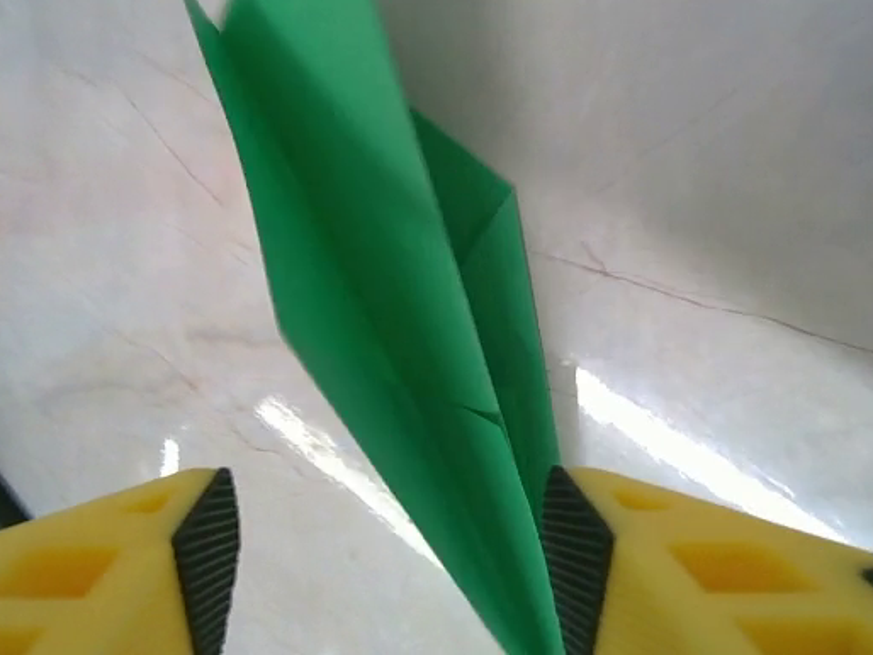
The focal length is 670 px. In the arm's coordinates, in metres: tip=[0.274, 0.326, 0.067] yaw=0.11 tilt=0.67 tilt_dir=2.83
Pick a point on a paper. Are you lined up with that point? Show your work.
Paper: pixel (401, 294)
Where the gripper would land if it went straight down: (559, 367)
Error right in the image ≈ -0.038 m
Error up in the image ≈ 0.011 m
Image right, in the arm's axes = (cos(yaw), sin(yaw)) = (cos(0.11), sin(0.11)) = (0.994, 0.110)
Image up, in the arm's axes = (-sin(yaw), cos(yaw)) = (-0.110, 0.994)
Move = error right × image right + error up × image up = -0.038 × (0.994, 0.110) + 0.011 × (-0.110, 0.994) = (-0.039, 0.007) m
Target = tip + move = (0.274, 0.326) + (-0.039, 0.007) = (0.235, 0.333) m
Length of the move = √((-0.039)² + 0.007²) = 0.040 m
Lined up (within 0.02 m)? 0.040 ≥ 0.02, so no
